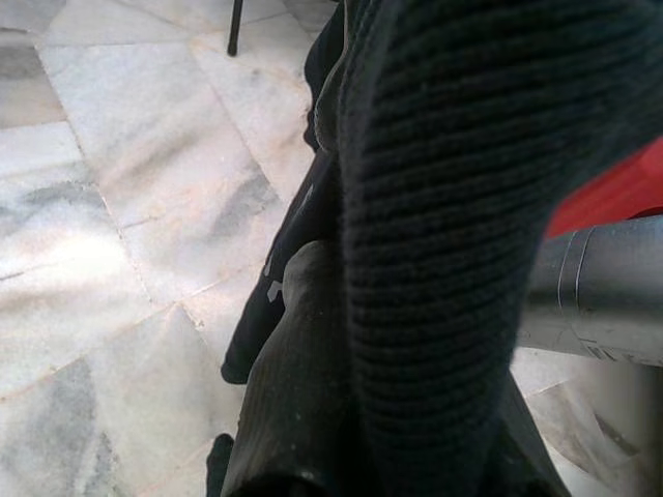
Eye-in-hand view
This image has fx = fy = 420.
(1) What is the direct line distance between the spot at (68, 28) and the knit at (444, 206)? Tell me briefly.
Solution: The real-world distance between the spot at (68, 28) and the knit at (444, 206) is approximately 118.1 cm.
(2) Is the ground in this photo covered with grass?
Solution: No, the ground is a pale tiled floor.
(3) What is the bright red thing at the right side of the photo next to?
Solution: It is next to a silver metal cylinder.
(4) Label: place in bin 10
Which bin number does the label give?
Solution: The label gives bin 10.
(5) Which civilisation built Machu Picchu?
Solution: The Inca built Machu Picchu.
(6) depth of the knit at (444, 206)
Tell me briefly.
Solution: In this image, the depth of the knit at (444, 206) is roughly 6.2 cm.
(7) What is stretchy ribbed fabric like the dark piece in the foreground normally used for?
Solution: It is normally used for making clothing.
